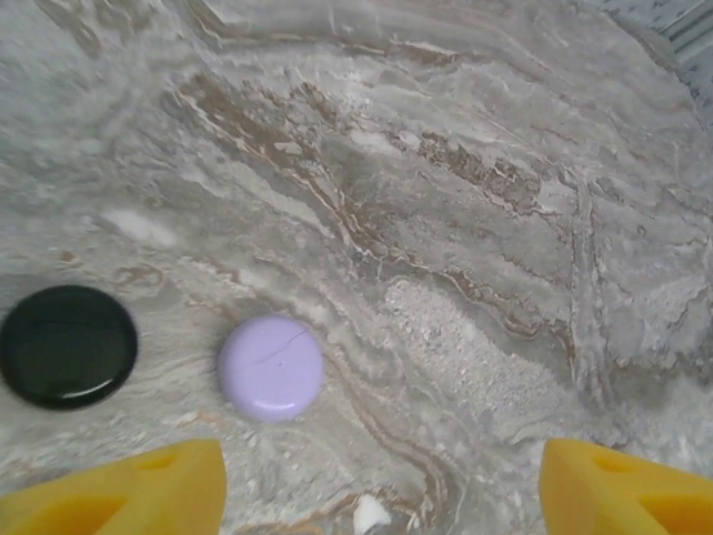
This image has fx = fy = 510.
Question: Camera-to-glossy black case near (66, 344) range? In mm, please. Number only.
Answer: 194

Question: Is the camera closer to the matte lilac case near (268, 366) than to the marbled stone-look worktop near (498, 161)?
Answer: Yes

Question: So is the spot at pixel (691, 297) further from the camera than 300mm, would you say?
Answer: Yes

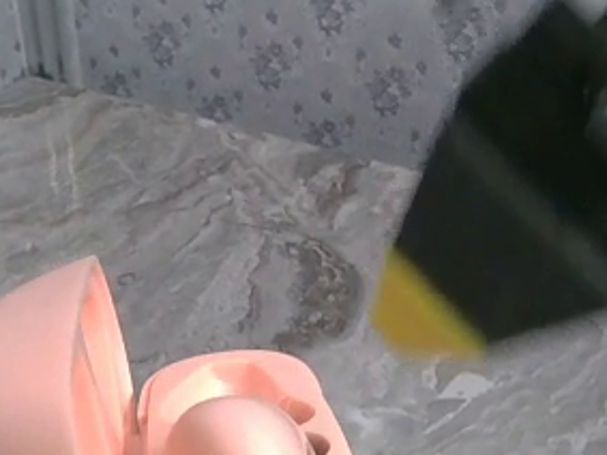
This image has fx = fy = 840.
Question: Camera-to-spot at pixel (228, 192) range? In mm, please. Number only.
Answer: 669

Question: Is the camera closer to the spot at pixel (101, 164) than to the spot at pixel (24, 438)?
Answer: No

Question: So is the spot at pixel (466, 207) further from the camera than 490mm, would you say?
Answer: No

